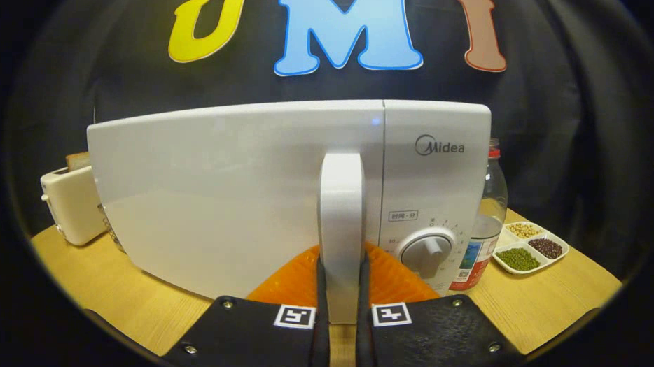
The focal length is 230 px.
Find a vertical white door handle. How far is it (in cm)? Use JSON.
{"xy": [342, 224], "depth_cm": 10.1}
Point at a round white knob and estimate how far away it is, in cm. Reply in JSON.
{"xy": [426, 250], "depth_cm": 12.7}
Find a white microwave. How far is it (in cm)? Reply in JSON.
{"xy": [225, 202], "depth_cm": 12.9}
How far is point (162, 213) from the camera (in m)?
0.135
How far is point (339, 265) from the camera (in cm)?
10.5
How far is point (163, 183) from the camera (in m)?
0.128
